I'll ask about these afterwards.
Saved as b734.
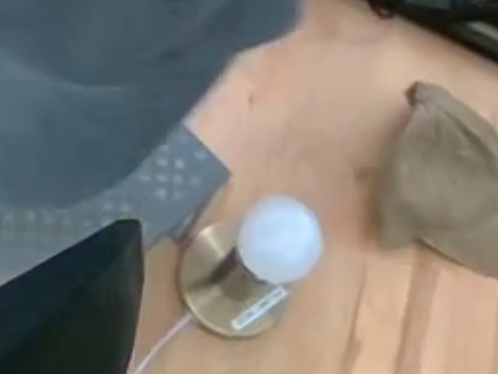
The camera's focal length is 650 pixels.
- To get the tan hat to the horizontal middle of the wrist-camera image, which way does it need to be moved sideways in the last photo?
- left
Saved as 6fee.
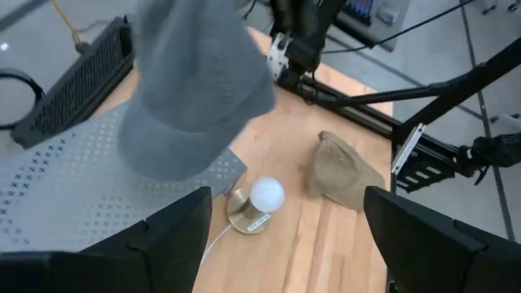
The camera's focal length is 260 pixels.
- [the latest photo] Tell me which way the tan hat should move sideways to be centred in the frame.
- left
